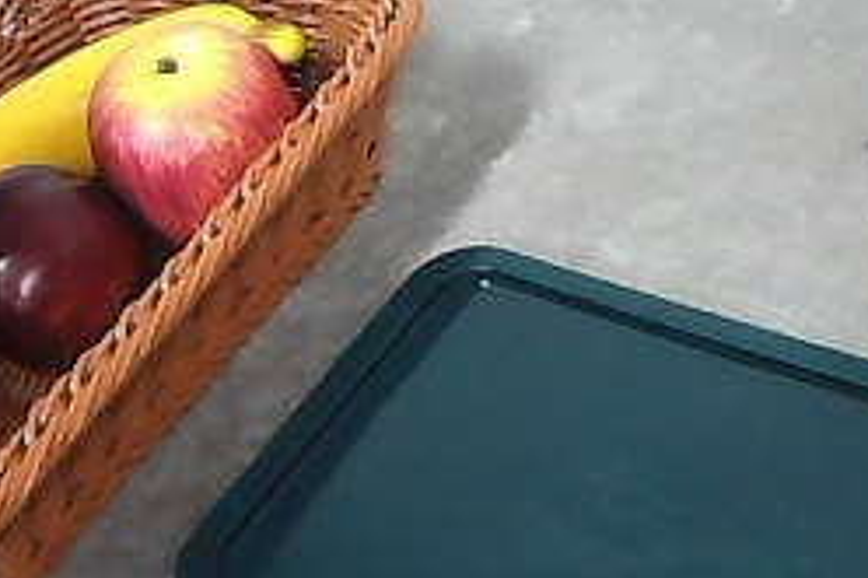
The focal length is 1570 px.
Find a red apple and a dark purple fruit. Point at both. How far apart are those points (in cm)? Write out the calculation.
Red apple: at (194, 127), depth ≈ 49.9 cm
Dark purple fruit: at (43, 257), depth ≈ 49.0 cm
Difference across the image ≈ 6.2 cm
Depth difference = 49.9 − 49.0 = 0.9 cm
Straight-line distance = √(difference across the image² + depth difference²) = √(6.2² + 0.9²) = 6.3 cm
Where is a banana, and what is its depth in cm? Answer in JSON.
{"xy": [33, 134], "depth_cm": 54.8}
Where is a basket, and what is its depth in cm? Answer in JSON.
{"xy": [173, 345], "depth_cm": 48.4}
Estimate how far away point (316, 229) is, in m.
0.536
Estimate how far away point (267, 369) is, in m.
0.525
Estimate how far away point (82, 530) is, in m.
0.494
